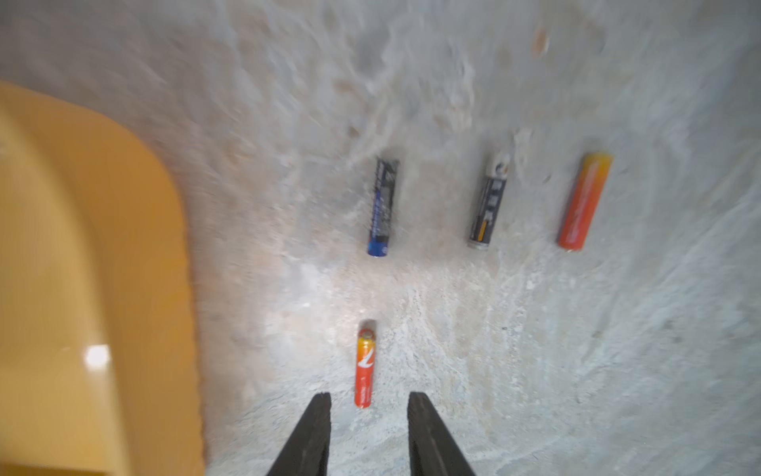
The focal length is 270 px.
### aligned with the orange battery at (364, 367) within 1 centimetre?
no

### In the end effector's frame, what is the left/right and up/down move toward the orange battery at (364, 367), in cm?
0.4 to the left / 3.4 down

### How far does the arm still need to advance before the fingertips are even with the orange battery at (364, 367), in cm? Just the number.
4.5

